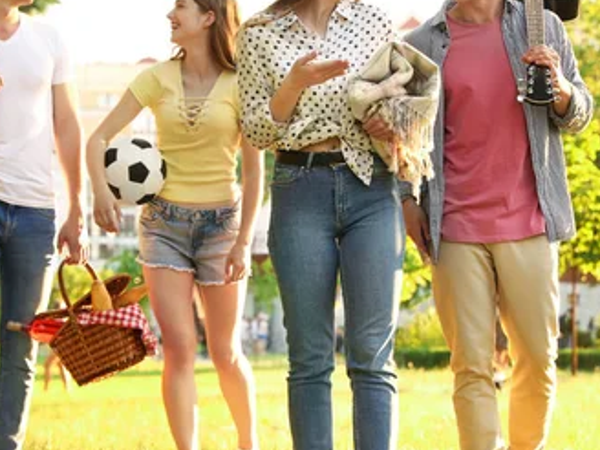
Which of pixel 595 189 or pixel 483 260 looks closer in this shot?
pixel 483 260

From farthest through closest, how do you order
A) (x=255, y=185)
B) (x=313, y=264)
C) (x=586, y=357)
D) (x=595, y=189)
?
1. (x=586, y=357)
2. (x=595, y=189)
3. (x=255, y=185)
4. (x=313, y=264)

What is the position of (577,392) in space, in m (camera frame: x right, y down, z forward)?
(3.09, 1.87, 19.65)

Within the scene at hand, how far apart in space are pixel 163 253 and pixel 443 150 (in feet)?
4.97

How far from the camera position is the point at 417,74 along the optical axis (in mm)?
5963

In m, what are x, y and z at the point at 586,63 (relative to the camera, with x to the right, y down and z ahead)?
(6.91, -3.91, 42.54)

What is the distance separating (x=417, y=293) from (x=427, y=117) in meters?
30.7

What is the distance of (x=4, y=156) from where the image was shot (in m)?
6.99

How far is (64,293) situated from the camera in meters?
7.00

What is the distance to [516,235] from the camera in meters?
6.29

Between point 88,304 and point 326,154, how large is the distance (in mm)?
1751

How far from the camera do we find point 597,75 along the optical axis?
42.4 metres

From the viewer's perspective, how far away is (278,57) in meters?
5.98

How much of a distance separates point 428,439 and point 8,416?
14.2 ft

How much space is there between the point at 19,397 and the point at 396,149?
2288 millimetres

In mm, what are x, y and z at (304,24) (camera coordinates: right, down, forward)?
(16, -684, 6014)

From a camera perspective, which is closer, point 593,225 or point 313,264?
point 313,264

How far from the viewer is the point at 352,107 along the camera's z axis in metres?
5.76

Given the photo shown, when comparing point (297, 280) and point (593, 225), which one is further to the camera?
point (593, 225)

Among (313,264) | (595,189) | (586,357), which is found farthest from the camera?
(586,357)

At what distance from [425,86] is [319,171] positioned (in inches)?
17.9

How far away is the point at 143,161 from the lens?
726 cm

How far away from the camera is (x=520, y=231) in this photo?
20.6 ft
